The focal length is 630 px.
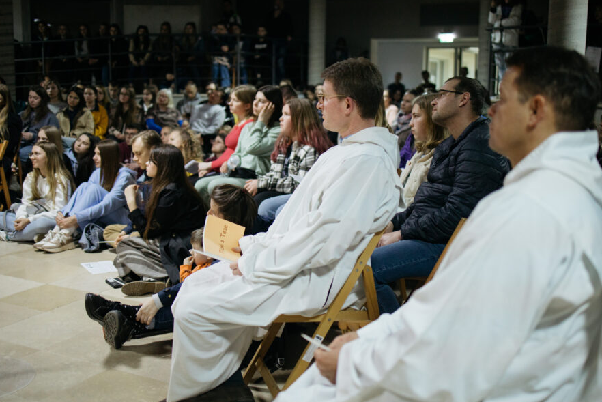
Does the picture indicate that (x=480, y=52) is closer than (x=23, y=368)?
No

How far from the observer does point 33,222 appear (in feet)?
18.2

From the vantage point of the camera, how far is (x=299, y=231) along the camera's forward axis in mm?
2343

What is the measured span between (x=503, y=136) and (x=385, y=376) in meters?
0.58

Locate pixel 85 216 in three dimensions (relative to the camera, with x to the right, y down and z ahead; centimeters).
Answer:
(-182, 13, 535)

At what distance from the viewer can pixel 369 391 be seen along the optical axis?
1394mm

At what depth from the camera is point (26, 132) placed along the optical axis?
6.98 m

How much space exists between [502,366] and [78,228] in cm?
489

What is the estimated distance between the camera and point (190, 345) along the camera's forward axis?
2403 millimetres

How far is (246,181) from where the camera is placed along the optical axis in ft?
16.4

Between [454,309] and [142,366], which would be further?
[142,366]

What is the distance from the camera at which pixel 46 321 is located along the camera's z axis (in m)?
3.71

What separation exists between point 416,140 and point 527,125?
296cm

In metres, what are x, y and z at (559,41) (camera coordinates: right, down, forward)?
(2.65, -1.63, 6.37)

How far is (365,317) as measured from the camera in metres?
2.57

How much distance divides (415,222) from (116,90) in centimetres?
743

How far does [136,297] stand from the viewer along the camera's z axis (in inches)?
162

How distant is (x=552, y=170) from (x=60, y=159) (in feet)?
17.5

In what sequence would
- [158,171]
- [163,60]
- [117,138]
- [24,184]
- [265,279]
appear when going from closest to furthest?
[265,279]
[158,171]
[24,184]
[117,138]
[163,60]

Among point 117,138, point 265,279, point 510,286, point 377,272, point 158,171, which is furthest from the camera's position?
point 117,138

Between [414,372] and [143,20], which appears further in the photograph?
[143,20]

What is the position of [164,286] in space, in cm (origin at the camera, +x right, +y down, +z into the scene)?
(-91, 57, 418)

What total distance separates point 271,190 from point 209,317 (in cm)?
224
